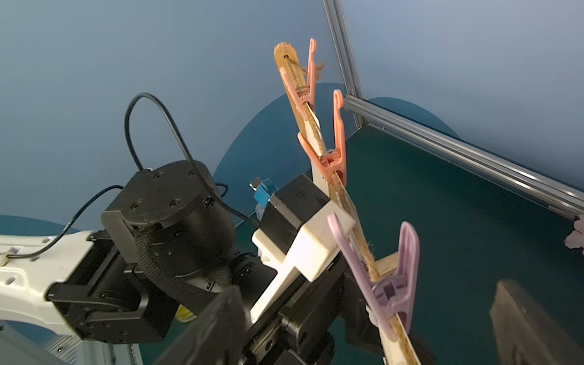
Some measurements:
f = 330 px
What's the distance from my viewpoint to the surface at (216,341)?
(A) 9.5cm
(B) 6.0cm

(A) 9.5cm

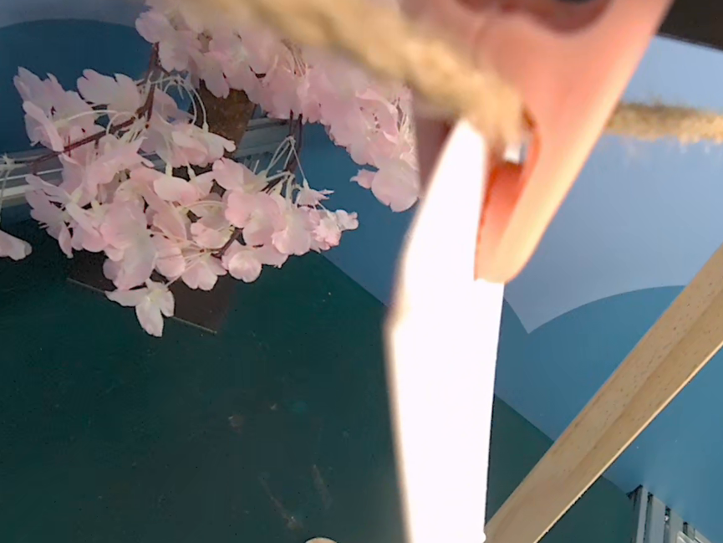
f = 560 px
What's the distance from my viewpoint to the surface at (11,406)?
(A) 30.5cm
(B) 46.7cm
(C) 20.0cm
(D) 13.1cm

(B) 46.7cm

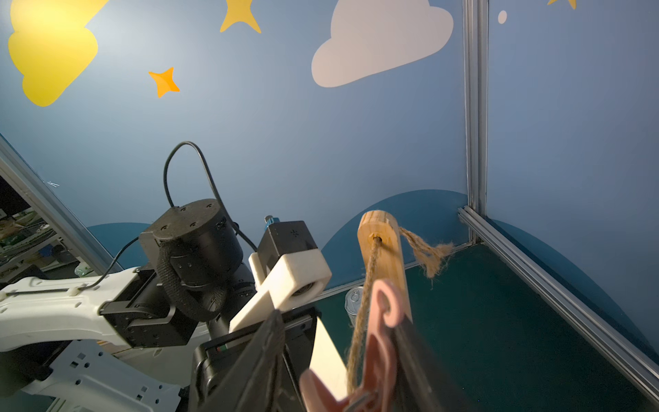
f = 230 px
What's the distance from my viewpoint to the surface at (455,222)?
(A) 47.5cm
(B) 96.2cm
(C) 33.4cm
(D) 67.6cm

(D) 67.6cm

